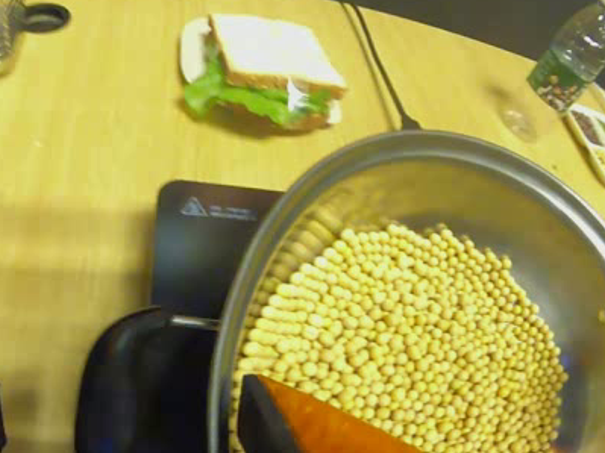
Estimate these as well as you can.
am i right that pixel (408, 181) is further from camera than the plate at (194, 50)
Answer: no
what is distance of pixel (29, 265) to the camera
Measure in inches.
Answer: 10.1
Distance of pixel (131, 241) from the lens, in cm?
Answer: 29.7
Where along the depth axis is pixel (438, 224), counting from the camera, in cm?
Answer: 28.1
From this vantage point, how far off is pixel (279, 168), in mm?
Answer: 384
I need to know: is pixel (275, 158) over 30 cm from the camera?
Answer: yes
